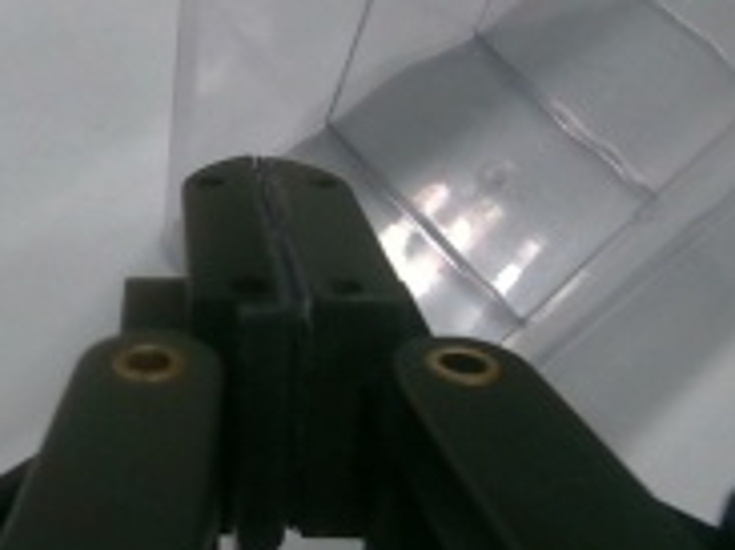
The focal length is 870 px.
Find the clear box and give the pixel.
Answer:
[552,58]

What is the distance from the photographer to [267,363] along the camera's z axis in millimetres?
89

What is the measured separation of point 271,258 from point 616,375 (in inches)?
3.35

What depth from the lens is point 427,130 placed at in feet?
0.60

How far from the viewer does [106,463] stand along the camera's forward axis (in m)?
0.07

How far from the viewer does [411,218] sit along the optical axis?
0.563ft

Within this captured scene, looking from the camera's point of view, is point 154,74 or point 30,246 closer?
point 30,246

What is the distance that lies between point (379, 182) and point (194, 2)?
5.6cm

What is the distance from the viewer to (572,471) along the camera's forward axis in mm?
71

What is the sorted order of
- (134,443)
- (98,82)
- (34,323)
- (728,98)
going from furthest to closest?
(728,98) → (98,82) → (34,323) → (134,443)

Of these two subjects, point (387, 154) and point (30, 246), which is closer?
point (30, 246)

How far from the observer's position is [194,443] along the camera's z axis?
0.07 metres

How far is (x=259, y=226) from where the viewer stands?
0.339 feet

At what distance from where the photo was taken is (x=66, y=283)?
0.473 ft

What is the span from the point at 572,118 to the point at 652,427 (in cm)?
6.7

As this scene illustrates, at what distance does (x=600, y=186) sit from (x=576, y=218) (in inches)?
0.41

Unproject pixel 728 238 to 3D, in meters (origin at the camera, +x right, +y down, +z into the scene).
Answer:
(0.067, -0.007, 0.182)

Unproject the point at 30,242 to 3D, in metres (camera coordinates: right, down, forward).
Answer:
(-0.059, -0.006, 0.146)
